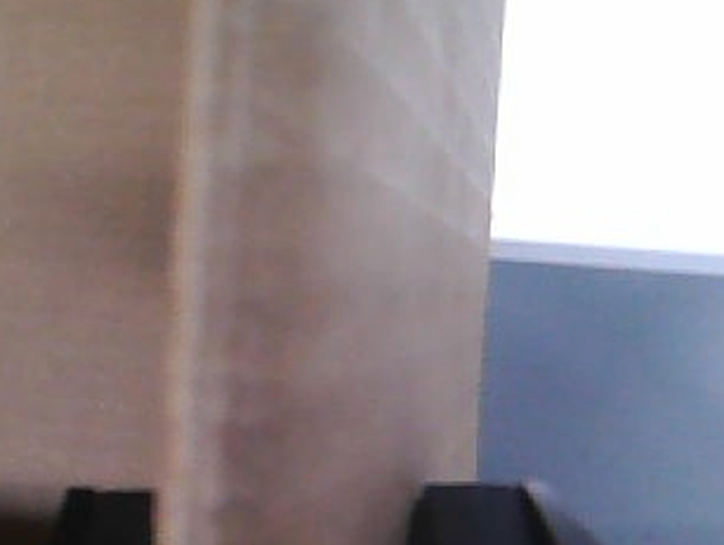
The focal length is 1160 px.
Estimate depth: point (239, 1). 2.7 inches.
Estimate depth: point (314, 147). 3.0 inches.
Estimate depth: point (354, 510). 3.5 inches.
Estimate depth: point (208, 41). 2.7 inches.
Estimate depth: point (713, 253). 19.4 inches.
